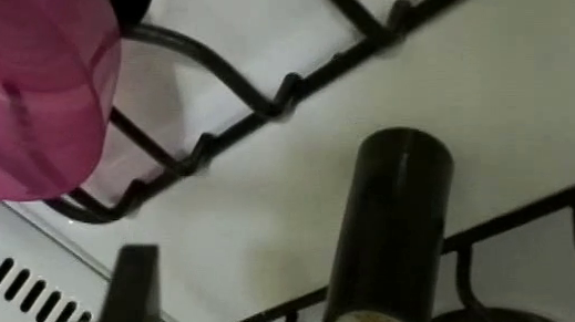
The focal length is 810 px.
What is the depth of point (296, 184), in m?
0.378
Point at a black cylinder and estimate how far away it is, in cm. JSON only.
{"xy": [394, 215], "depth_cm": 30.9}
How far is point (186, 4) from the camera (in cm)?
35.2
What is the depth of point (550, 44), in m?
0.289
